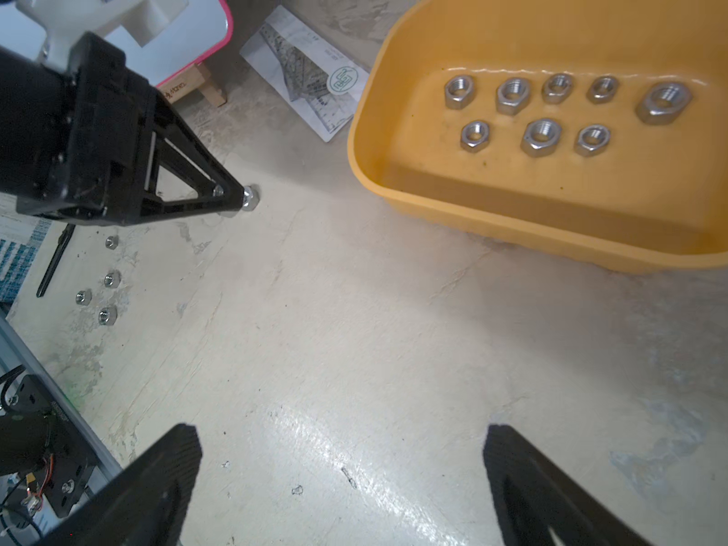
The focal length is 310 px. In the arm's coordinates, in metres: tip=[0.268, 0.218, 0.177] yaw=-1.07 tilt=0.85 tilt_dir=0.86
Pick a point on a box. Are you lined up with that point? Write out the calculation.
Box: pixel (500, 223)
Spot straight below the gripper: (421, 406)
Offset right in the picture: about 0.065 m
Offset up in the picture: about 0.102 m
Picture right, in the arm's axes = (cos(yaw), sin(yaw)) = (cos(-1.07), sin(-1.07)) = (0.480, -0.877)
Picture up, in the arm's axes = (-sin(yaw), cos(yaw)) = (0.877, 0.480)
Move = offset right * picture right + offset up * picture up = 0.065 * (0.480, -0.877) + 0.102 * (0.877, 0.480) = (0.121, -0.008) m
New position = tip + move = (0.268, 0.218) + (0.121, -0.008) = (0.389, 0.210) m
Length of the move = sqrt(0.121^2 + (-0.008)^2) = 0.121 m
Lined up (within 0.02 m)? 0.121 >= 0.02, so no
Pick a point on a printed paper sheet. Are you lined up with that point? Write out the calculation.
Printed paper sheet: pixel (312, 93)
Spot straight below the gripper: (421, 406)
Offset right in the picture: about -0.096 m
Offset up in the picture: about 0.308 m
Picture right, in the arm's axes = (cos(yaw), sin(yaw)) = (cos(-1.07), sin(-1.07)) = (0.480, -0.877)
Picture up, in the arm's axes = (-sin(yaw), cos(yaw)) = (0.877, 0.480)
Move = offset right * picture right + offset up * picture up = -0.096 * (0.480, -0.877) + 0.308 * (0.877, 0.480) = (0.224, 0.232) m
New position = tip + move = (0.268, 0.218) + (0.224, 0.232) = (0.492, 0.450) m
Length of the move = sqrt(0.224^2 + 0.232^2) = 0.322 m
Lined up (within 0.02 m)? 0.322 >= 0.02, so no
